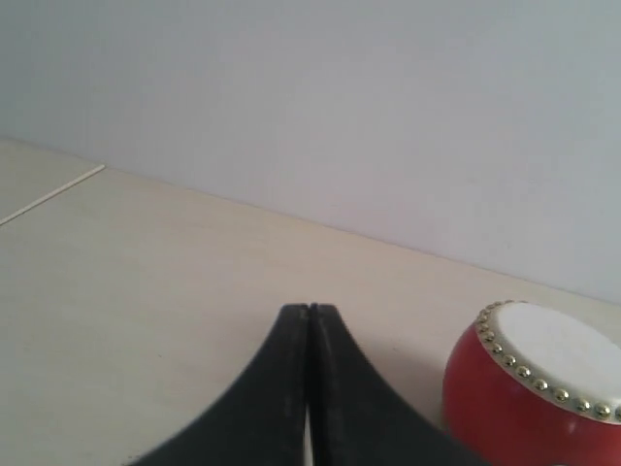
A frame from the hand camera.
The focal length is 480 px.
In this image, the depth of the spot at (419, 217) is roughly 674 millimeters.
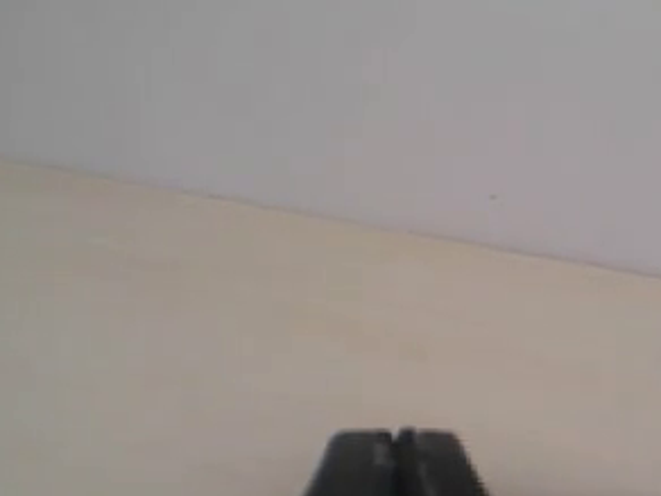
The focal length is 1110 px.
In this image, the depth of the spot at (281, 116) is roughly 679 millimeters.
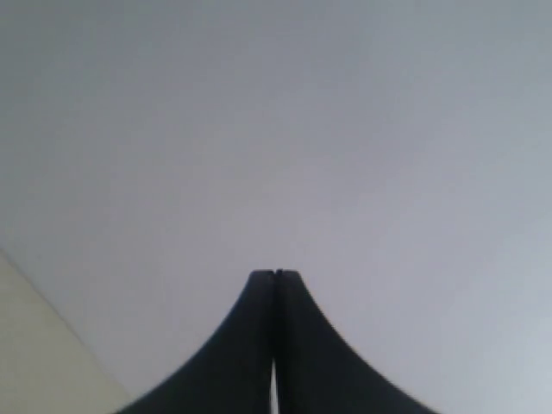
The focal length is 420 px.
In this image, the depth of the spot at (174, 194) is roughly 607 millimeters.
